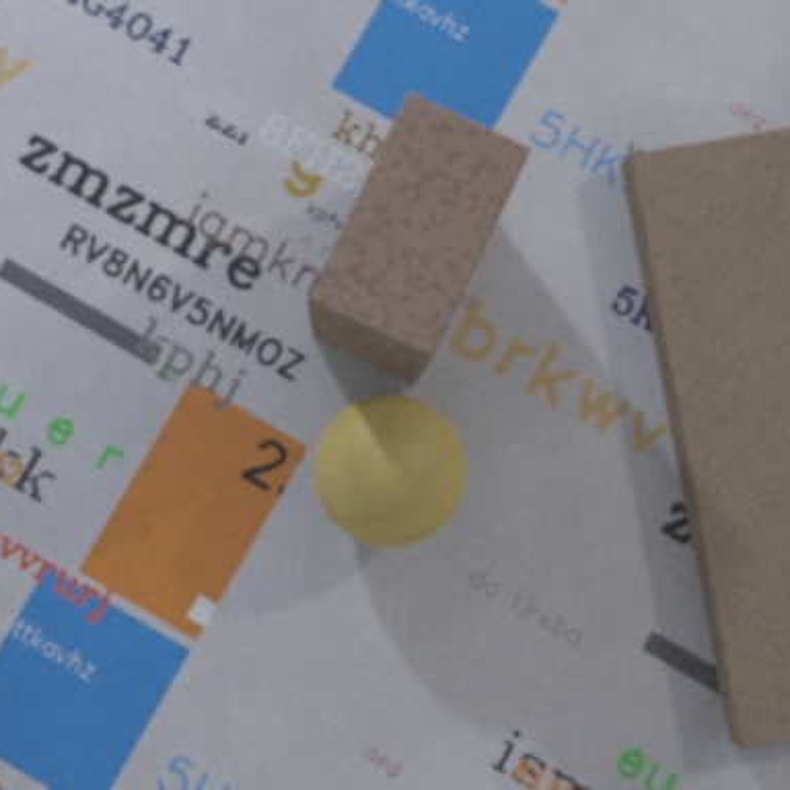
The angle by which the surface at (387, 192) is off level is 0 degrees.
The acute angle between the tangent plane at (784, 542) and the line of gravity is 90 degrees.
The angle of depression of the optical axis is 85 degrees.
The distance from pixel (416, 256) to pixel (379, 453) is 6 cm.
